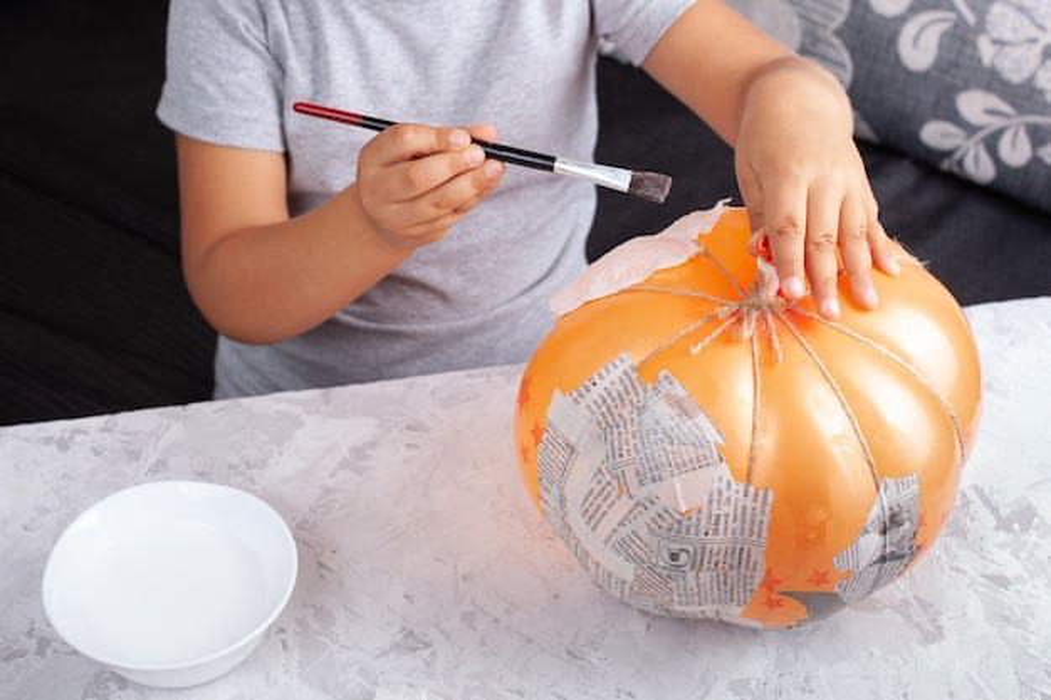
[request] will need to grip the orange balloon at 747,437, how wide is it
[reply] 216 millimetres.
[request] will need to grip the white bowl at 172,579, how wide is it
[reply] 128 millimetres.
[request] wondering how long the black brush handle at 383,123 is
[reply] 136 millimetres.
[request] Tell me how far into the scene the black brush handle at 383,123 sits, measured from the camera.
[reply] 950 millimetres.
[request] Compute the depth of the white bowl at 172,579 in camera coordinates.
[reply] 874 millimetres.
